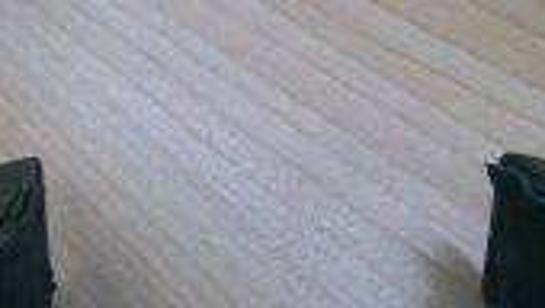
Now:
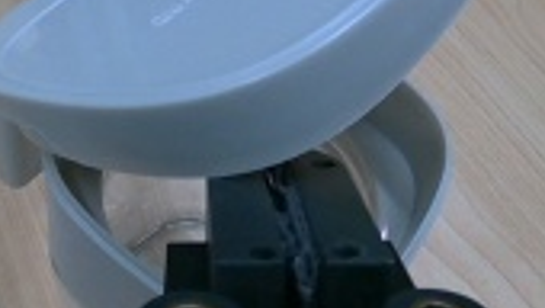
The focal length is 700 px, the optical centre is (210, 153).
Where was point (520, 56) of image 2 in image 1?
out of view
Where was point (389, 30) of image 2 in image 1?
out of view
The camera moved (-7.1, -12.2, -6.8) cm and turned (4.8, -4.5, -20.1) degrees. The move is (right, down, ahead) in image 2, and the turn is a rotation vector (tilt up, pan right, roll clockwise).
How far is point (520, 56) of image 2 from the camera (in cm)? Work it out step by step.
Match in image 1: out of view, so can't triangulate
Depth by eye ≈ 31.4 cm
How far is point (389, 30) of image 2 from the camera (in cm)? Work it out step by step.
Match in image 1: out of view, so can't triangulate
Depth by eye ≈ 9.5 cm
